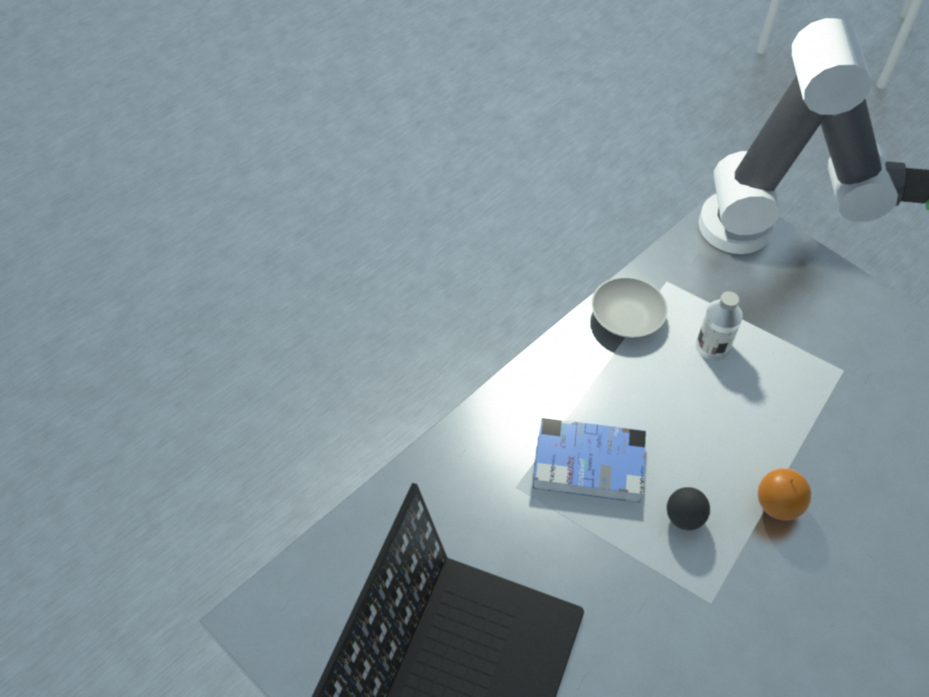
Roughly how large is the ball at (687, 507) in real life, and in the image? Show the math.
Real span ≈ 6.5 cm
Opposite edges: (672, 493), (703, 523)
Span in the image = sqrt((703 - 672)^2 + (523 - 493)^2) = 43 px
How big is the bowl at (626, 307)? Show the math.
Real span ≈ 13.4 cm
Opposite edges: (591, 307), (666, 307)
Span in the image = 666 - 591 = 75 px
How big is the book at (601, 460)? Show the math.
Real span ≈ 17.2 cm
Opposite edges: (537, 452), (643, 466)
Span in the image = sqrt((643 - 537)^2 + (466 - 452)^2) = 107 px
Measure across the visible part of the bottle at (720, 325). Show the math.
Real span ≈ 6.0 cm
Opposite edges: (703, 320), (737, 331)
Span in the image = sqrt((737 - 703)^2 + (331 - 320)^2) = 36 px
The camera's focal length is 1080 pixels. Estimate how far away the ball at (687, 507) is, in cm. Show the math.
Distance = focal length * real span / span in the image = 1080 * 6.5 / 43 = 163.3 cm
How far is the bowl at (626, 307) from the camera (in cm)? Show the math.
Distance = focal length * real span / span in the image = 1080 * 13.4 / 75 = 193.0 cm
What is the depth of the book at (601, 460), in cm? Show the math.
Distance = focal length * real span / span in the image = 1080 * 17.2 / 107 = 173.6 cm
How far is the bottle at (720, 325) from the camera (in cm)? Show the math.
Distance = focal length * real span / span in the image = 1080 * 6.0 / 36 = 180.0 cm
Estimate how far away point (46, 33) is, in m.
3.362
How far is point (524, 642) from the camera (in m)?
1.572
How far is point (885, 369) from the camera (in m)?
1.889
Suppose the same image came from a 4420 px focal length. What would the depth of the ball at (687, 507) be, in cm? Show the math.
Distance = focal length * real span / span in the image = 4420 * 6.5 / 43 = 668.1 cm
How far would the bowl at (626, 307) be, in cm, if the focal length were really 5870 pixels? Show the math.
Distance = focal length * real span / span in the image = 5870 * 13.4 / 75 = 1048.8 cm
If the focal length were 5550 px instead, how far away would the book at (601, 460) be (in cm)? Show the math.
Distance = focal length * real span / span in the image = 5550 * 17.2 / 107 = 892.1 cm
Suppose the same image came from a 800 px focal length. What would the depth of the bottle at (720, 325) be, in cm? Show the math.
Distance = focal length * real span / span in the image = 800 * 6.0 / 36 = 133.3 cm
